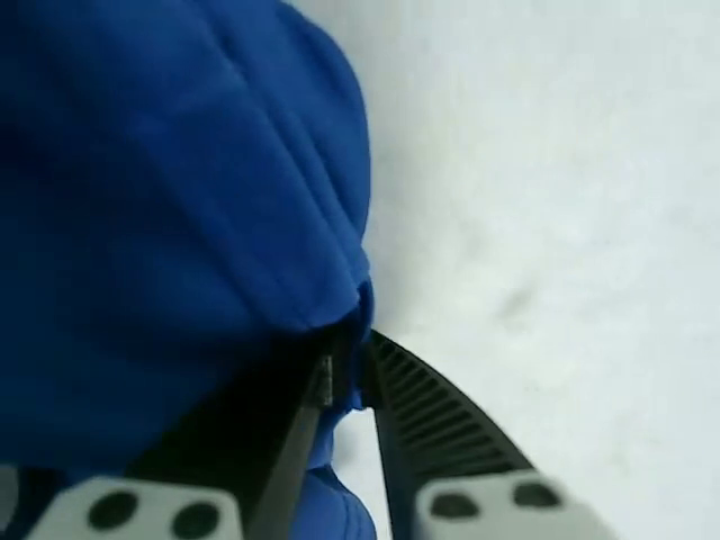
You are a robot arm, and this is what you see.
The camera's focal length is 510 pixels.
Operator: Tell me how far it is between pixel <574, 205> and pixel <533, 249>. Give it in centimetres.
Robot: Around 1.3 cm
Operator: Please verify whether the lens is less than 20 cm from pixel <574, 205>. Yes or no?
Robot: Yes
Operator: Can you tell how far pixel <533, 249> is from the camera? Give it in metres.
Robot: Around 0.117 m
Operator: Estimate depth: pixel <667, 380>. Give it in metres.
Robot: Around 0.136 m
